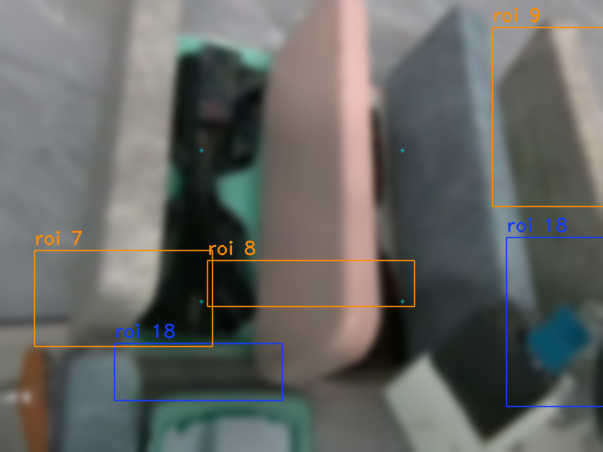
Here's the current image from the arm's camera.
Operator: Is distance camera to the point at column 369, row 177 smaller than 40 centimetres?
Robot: yes
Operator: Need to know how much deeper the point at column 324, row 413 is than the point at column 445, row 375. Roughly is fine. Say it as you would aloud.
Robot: ten centimetres
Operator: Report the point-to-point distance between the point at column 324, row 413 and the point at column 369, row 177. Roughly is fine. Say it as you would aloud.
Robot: eleven centimetres
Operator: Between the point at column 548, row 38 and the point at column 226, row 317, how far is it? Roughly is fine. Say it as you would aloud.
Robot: twenty-one centimetres
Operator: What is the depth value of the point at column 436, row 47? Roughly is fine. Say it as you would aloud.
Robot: twenty-eight centimetres
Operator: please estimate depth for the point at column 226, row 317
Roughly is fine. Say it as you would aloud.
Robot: twenty-five centimetres
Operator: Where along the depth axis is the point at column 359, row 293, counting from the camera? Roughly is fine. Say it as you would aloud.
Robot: twenty centimetres
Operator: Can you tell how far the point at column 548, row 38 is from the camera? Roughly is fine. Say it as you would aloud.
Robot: twenty-eight centimetres
